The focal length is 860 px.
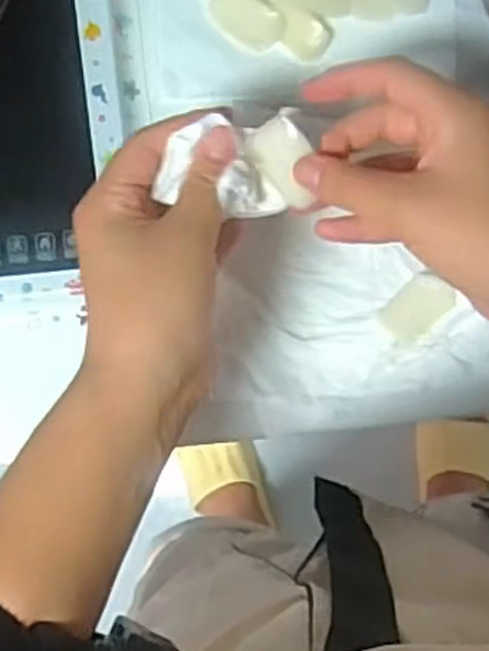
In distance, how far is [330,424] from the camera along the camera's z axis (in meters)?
0.488

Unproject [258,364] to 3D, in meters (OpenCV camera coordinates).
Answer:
(0.008, 0.022, 0.495)

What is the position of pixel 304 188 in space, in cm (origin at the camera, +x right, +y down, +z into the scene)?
(2.7, -6.2, 39.1)

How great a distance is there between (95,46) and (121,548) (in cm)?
29.7

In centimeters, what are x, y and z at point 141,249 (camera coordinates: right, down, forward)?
(-4.4, -3.2, 36.6)

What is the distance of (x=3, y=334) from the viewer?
20.08 inches

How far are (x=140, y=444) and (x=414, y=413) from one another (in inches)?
7.72

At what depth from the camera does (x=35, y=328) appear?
20.10 inches

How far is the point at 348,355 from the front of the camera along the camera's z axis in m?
0.489

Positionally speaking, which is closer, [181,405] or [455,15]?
[181,405]

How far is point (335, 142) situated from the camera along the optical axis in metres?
0.405

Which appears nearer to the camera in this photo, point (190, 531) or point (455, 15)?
point (455, 15)

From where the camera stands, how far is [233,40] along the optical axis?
50.2cm

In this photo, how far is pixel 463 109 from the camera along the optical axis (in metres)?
0.360

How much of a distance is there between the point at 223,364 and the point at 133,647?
0.178 meters

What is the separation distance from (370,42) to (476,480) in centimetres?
90.2

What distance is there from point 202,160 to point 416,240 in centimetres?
10.2

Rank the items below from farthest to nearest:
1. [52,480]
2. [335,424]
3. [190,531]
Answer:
[190,531] → [335,424] → [52,480]

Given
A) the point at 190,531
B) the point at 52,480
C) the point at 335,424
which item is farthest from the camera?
the point at 190,531

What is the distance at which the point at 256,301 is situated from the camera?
19.52 inches

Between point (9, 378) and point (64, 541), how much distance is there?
0.683 ft

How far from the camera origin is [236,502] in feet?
4.207
